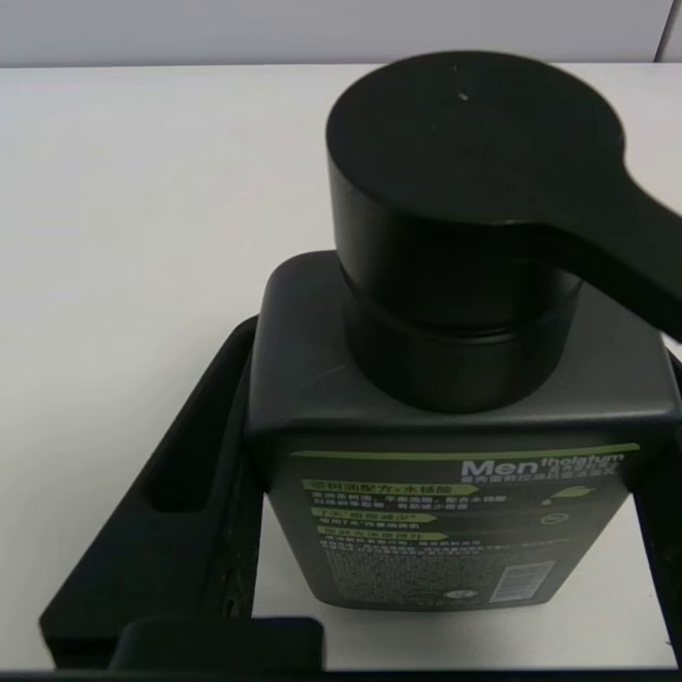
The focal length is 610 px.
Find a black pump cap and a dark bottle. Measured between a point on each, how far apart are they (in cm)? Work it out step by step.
Black pump cap: pixel (488, 197), depth: about 6.3 cm
Dark bottle: pixel (463, 410), depth: about 8.6 cm
Offset across the image: about 2.5 cm
Depth offset = 8.6 - 6.3 = 2.3 cm
Total distance = sqrt(offset across the image^2 + depth offset^2) = sqrt(2.5^2 + 2.3^2) = 3.4 cm
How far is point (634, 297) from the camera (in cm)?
6.0
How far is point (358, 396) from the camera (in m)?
0.089
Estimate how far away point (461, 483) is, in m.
0.099
